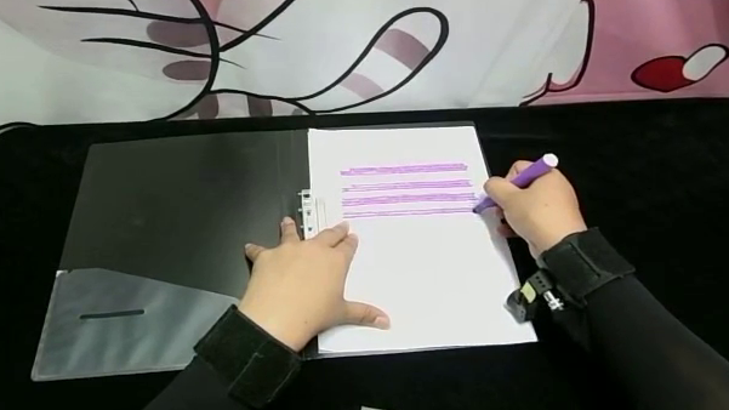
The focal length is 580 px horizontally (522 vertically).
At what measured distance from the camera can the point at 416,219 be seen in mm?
654

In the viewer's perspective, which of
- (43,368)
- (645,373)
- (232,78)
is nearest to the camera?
(645,373)

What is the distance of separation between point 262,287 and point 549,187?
0.30m

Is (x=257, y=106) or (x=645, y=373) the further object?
(x=257, y=106)

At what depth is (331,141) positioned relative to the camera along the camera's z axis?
27.94 inches

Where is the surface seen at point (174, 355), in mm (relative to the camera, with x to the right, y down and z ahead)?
(-181, 156, 563)

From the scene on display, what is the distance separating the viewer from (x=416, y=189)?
0.68m

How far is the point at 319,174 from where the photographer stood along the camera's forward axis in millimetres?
682

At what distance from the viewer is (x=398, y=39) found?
2.062 ft

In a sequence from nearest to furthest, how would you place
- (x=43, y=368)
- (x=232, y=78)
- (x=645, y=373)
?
1. (x=645, y=373)
2. (x=43, y=368)
3. (x=232, y=78)

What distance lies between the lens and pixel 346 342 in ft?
1.86

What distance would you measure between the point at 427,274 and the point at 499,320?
82mm

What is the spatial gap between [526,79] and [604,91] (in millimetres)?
117

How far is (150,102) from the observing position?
695mm

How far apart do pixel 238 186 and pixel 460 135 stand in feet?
0.93

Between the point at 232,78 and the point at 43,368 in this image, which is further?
the point at 232,78

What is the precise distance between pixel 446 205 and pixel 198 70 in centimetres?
33.3

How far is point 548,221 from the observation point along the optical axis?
55.0cm

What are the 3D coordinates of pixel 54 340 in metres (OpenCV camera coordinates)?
(-0.297, 0.143, 0.561)

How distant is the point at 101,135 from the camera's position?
714mm

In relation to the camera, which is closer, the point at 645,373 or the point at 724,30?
the point at 645,373

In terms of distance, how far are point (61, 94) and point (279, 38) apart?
0.28 meters

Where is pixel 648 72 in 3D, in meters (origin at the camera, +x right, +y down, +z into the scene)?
(0.354, -0.185, 0.725)
